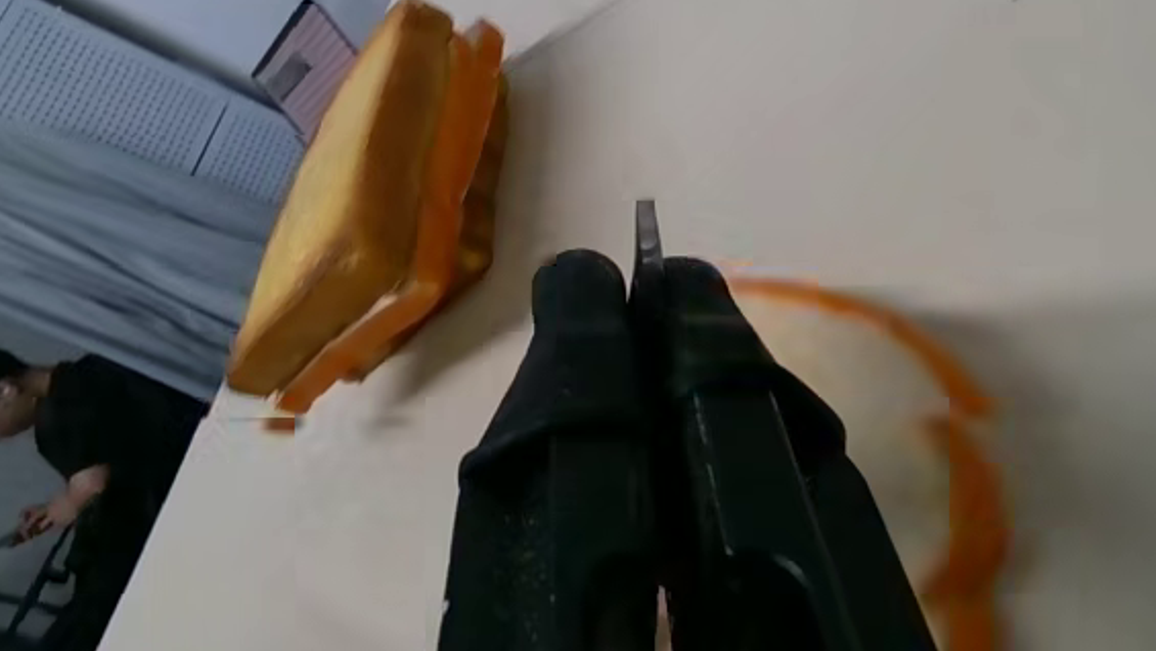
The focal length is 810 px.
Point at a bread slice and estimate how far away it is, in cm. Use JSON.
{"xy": [340, 244], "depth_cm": 23.0}
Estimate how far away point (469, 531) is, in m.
0.062
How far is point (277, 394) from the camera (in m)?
0.291
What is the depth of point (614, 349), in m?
0.073
